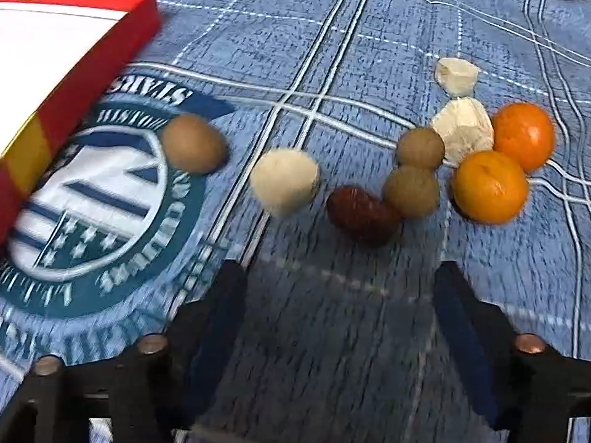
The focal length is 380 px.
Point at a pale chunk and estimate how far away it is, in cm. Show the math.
Position in the image: (283, 179)
Endpoints: (260, 203), (309, 155)
Apparent size = √((309 − 260)² + (203 − 155)²) = 69 px
Physical size ≈ 2.7 cm
Distance = focal length × physical size ÷ apparent size = 380 × 2.7 ÷ 69 = 14.9 cm
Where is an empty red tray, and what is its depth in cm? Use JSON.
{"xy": [96, 80], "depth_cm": 16.0}
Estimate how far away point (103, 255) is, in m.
0.12
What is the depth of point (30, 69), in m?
0.17
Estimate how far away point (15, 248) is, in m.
0.12
